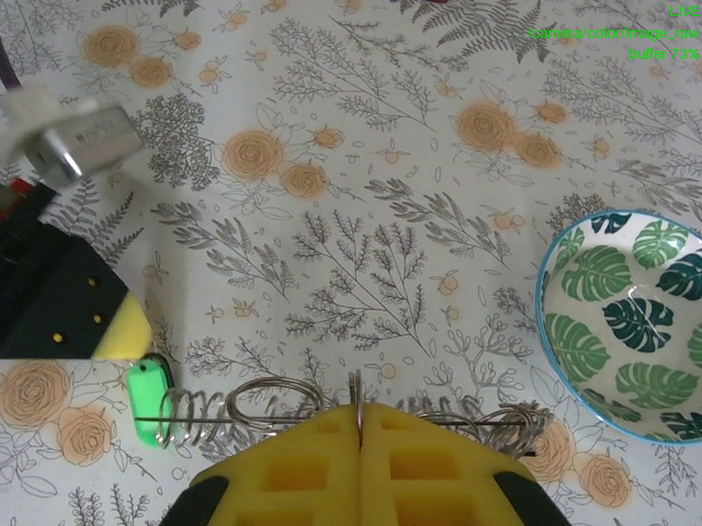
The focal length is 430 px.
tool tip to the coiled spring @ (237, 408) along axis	11.6cm.
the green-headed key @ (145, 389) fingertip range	18.1cm.
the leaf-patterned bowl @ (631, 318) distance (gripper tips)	24.4cm.
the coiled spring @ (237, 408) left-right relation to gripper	Left.
